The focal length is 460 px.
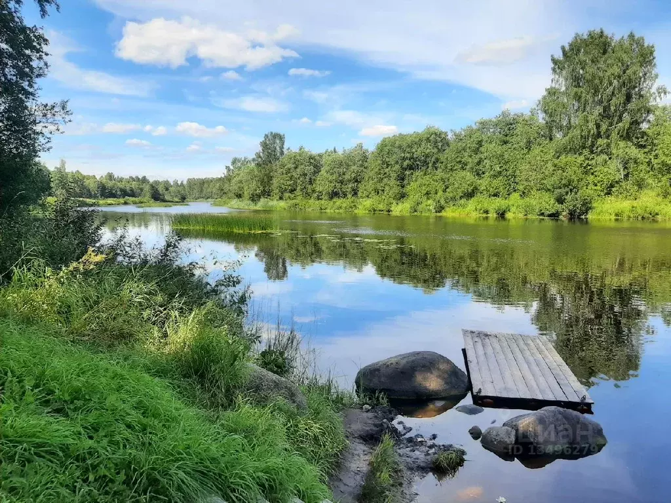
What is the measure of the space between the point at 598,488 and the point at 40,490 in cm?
579

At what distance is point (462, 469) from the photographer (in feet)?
18.9

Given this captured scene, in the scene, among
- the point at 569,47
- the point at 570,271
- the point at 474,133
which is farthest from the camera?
the point at 474,133

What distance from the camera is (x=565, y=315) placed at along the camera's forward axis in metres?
12.8

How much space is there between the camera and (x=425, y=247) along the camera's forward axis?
25578 mm

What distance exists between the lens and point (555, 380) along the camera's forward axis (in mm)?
7852

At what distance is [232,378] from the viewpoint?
5.30m

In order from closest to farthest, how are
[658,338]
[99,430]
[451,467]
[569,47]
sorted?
[99,430]
[451,467]
[658,338]
[569,47]

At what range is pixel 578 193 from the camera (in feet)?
159

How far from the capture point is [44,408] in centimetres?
300

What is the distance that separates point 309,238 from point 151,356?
82.4 ft

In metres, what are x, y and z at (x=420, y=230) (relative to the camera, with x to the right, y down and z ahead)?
(6.74, -1.69, 36.53)

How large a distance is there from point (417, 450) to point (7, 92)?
16.7 meters

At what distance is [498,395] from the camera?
7.38m

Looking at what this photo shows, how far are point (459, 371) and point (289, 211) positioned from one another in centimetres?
6214

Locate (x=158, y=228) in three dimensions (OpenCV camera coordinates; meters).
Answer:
(-12.28, -1.62, 32.00)

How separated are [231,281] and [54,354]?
19.1 feet

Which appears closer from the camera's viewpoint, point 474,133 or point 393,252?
point 393,252

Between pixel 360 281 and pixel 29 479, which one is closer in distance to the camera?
pixel 29 479

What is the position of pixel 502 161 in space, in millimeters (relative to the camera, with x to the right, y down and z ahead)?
(22217, -12003, 61312)

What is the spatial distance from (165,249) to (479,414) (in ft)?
23.9

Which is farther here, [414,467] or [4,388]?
[414,467]

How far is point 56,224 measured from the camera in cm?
870
